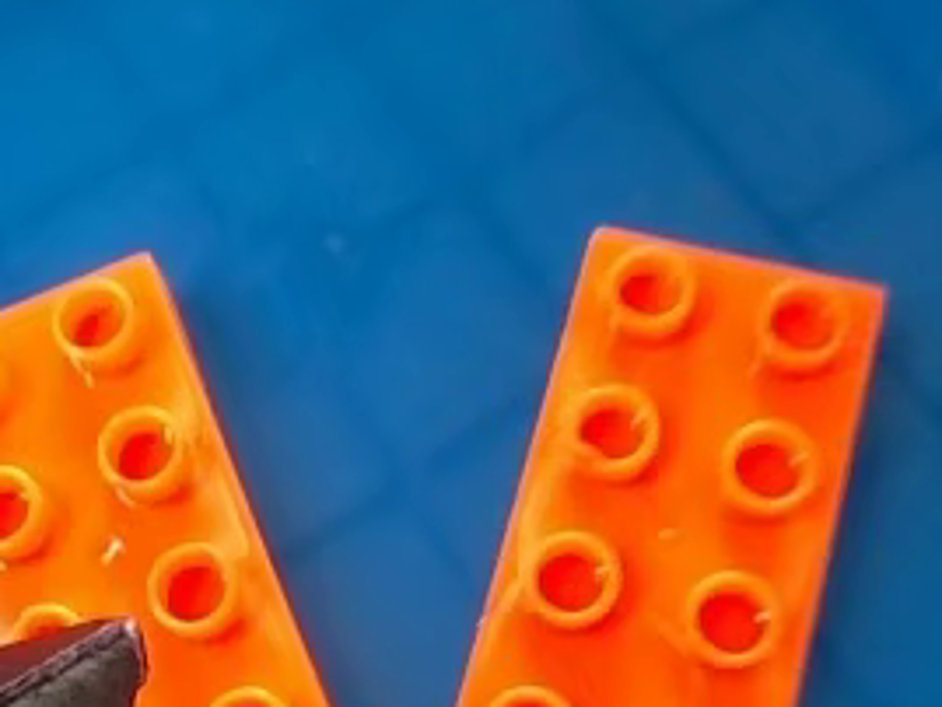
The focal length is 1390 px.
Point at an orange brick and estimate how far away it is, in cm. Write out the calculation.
Pixel: (649, 624)
Opposite edges: (516, 508), (820, 589)
Apparent size = sqrt((820 - 516)^2 + (589 - 508)^2) = 315 px
True size: about 3.1 cm
Depth = focal length * true size / apparent size = 1390 * 3.1 / 315 = 13.7 cm
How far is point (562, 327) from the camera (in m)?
0.15
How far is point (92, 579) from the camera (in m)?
0.14
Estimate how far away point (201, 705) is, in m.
0.14
